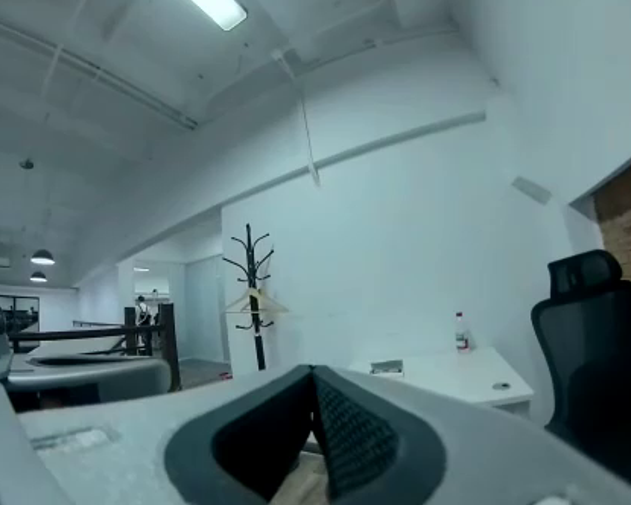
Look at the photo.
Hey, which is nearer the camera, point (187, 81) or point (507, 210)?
point (507, 210)

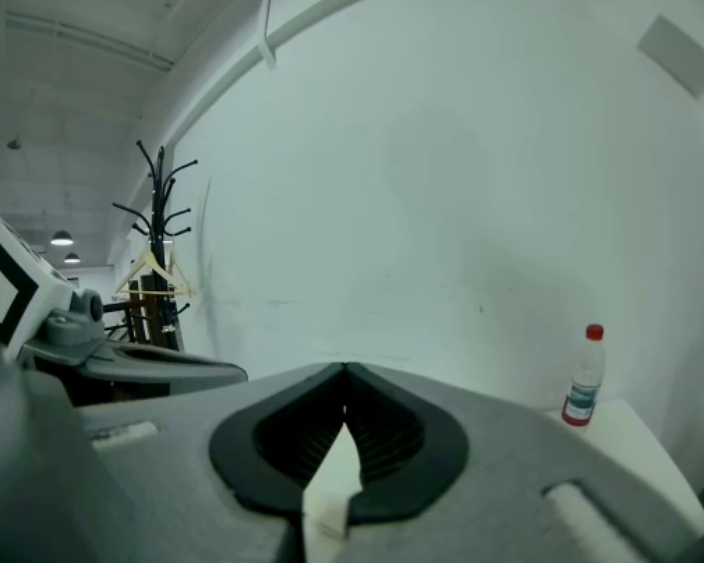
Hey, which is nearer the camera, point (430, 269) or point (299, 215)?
point (430, 269)

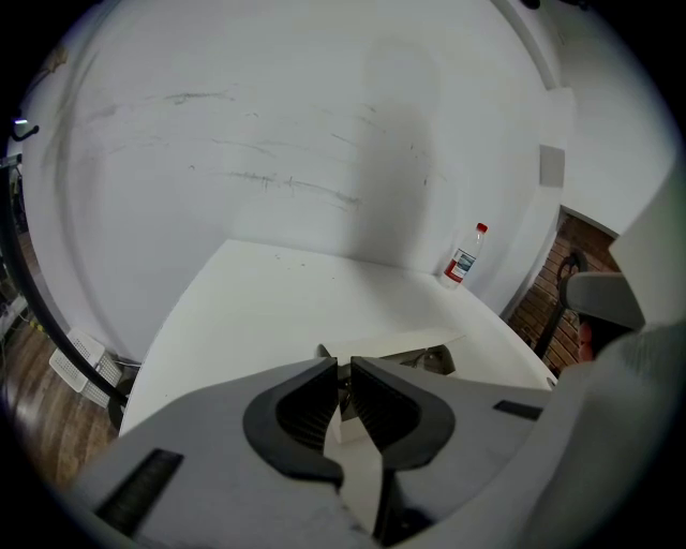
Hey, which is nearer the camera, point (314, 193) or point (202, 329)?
point (202, 329)

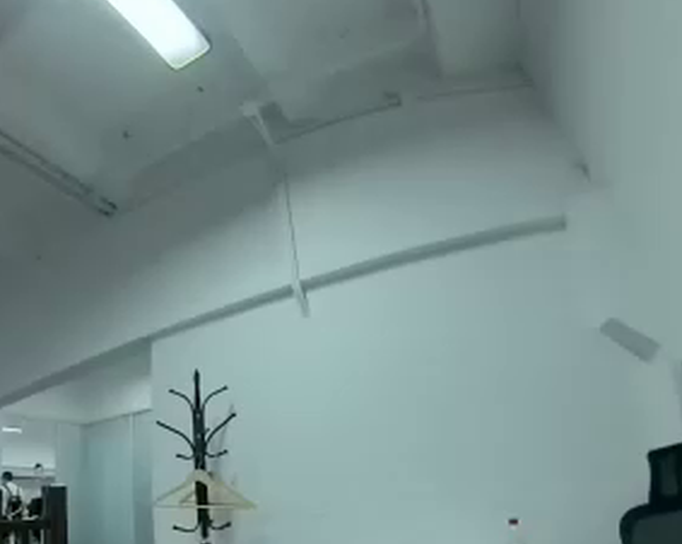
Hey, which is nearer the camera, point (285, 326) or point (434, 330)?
point (434, 330)

